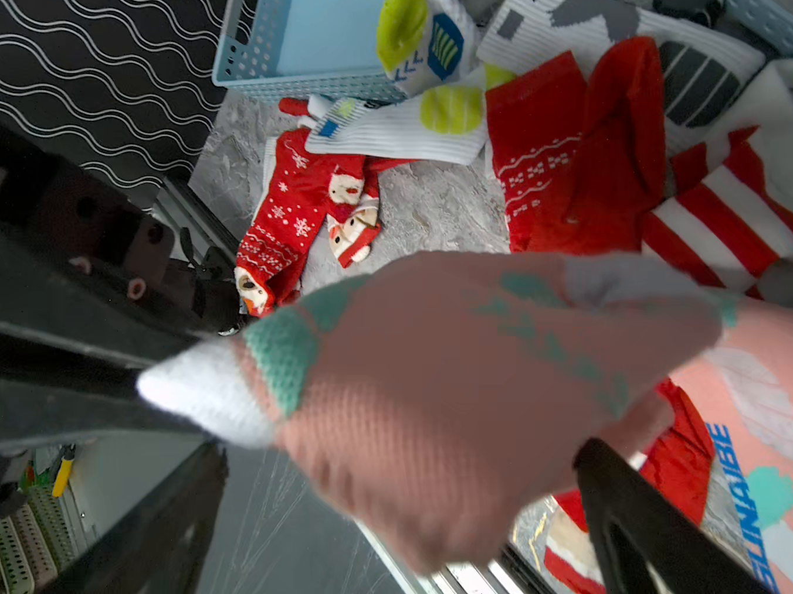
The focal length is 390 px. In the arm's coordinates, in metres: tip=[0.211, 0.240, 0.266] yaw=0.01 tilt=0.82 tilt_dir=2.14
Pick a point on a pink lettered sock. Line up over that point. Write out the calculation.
Pink lettered sock: pixel (773, 444)
Where the gripper would land: (568, 371)
Error right in the picture ≈ 0.108 m
Error up in the picture ≈ -0.024 m
Picture right, in the arm's axes = (cos(yaw), sin(yaw)) = (cos(0.01), sin(0.01)) = (1.000, 0.010)
Picture up, in the arm's axes = (-sin(yaw), cos(yaw)) = (-0.010, 1.000)
Move = error right × picture right + error up × picture up = 0.108 × (1.000, 0.010) + (-0.024) × (-0.010, 1.000) = (0.108, -0.023) m
Goal = tip + move = (0.211, 0.240) + (0.108, -0.023) = (0.319, 0.217) m
Distance to move = √(0.108² + (-0.023)²) = 0.110 m
Lined up to begin with (within 0.02 m)? 0.110 ≥ 0.02, so no
